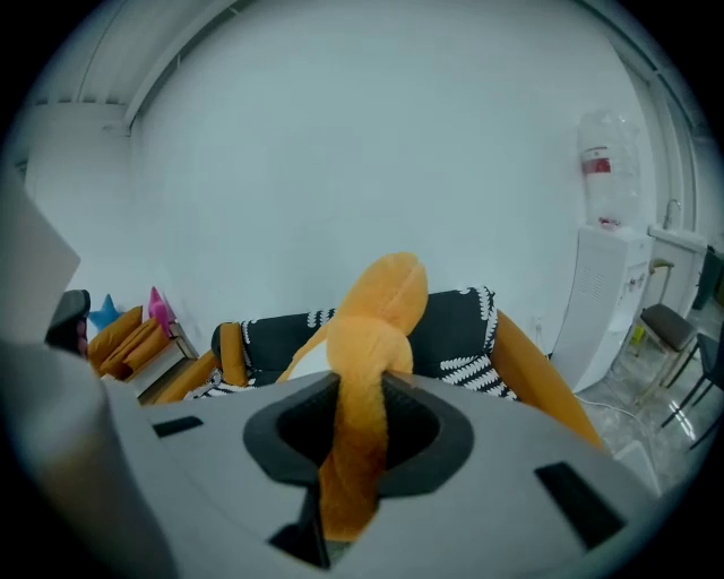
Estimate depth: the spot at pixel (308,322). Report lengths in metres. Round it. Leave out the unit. 0.73
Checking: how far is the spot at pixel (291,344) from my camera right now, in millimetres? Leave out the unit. 767
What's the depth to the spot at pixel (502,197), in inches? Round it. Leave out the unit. 18
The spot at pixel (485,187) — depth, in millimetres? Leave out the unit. 466
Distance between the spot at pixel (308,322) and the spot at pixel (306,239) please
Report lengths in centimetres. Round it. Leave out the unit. 36
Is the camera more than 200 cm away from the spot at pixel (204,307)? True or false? False.
